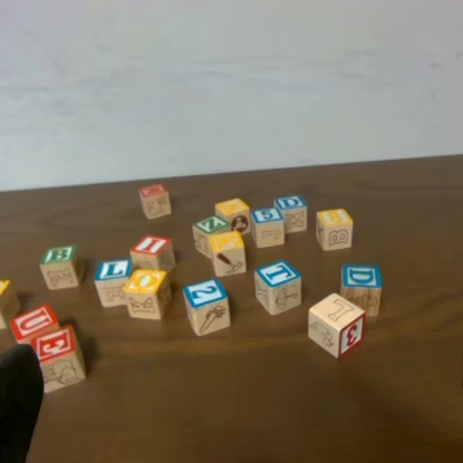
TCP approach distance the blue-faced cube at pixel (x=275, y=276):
231mm
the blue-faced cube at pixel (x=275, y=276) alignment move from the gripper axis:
19mm right, 108mm down
